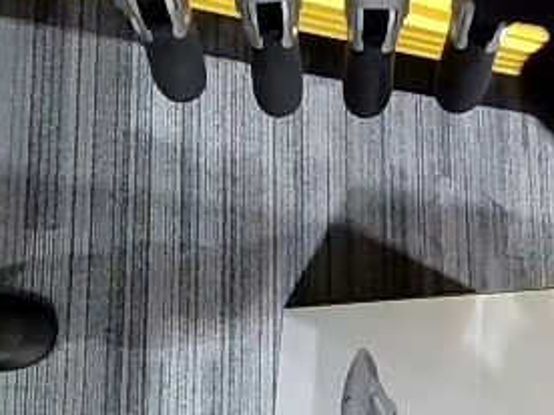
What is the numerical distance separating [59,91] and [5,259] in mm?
159

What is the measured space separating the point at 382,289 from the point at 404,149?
166 millimetres

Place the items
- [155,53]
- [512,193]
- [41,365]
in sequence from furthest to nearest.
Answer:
[512,193] → [41,365] → [155,53]

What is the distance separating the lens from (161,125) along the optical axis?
1.989ft

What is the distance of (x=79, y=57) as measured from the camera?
0.599 meters

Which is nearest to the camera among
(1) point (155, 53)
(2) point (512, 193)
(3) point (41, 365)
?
(1) point (155, 53)

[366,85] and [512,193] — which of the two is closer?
[366,85]

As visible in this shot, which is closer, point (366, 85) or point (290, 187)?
point (366, 85)

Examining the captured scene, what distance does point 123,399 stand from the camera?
538 mm

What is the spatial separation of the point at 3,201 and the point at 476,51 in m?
0.506

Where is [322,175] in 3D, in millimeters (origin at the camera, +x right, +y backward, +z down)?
(50, -644, -34)

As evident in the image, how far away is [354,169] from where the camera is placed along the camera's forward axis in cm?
65.7

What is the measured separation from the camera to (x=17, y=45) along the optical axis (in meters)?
0.588

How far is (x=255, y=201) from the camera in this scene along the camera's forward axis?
615 mm

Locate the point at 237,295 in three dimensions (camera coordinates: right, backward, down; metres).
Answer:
(-0.036, -0.587, 0.086)

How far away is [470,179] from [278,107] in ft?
1.872

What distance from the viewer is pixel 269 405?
57.4 cm

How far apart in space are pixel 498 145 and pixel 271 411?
421mm

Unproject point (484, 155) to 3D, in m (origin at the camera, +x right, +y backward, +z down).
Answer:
(0.254, -0.717, -0.064)

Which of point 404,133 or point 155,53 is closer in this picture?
point 155,53

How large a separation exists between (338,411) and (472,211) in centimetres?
33.5

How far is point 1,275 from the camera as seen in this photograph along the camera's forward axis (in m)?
0.542

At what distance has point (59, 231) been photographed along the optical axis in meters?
0.557
